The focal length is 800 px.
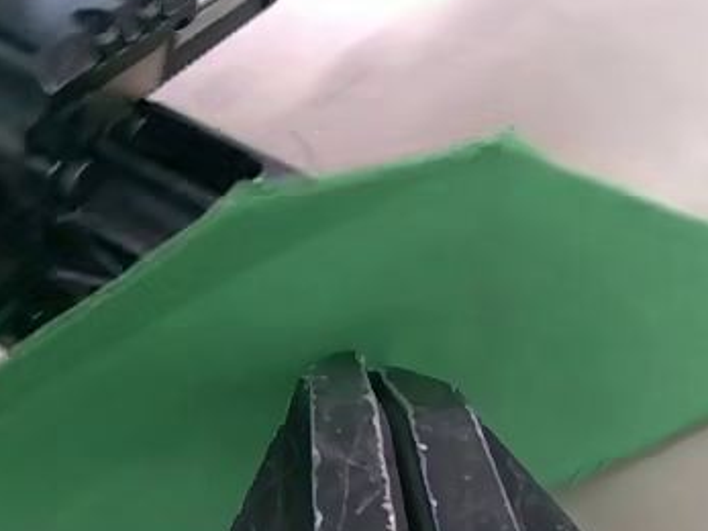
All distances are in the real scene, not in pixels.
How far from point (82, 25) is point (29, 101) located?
17mm

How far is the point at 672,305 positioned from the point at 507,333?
27 mm

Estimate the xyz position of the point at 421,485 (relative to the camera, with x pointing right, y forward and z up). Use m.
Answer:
(0.006, 0.068, -0.019)

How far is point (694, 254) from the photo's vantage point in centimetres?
11.9

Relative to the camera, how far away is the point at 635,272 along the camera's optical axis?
11.4 cm

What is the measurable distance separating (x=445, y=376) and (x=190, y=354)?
3.4cm

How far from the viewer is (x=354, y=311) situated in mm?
102

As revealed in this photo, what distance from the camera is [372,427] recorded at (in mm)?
75

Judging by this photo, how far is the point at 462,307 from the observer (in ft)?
0.34

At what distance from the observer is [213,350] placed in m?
0.10

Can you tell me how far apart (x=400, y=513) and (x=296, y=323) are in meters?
0.04

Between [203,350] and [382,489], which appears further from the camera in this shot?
[203,350]

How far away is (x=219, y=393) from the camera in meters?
0.10

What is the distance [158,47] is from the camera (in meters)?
0.12

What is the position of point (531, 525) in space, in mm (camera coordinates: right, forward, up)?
(15, 67, -22)

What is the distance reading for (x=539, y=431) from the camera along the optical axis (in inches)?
4.10

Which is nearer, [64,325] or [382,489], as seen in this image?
[382,489]

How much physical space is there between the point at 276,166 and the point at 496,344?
3.9cm

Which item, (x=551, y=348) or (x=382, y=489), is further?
(x=551, y=348)

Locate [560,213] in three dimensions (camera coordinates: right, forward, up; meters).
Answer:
(0.028, 0.111, 0.007)
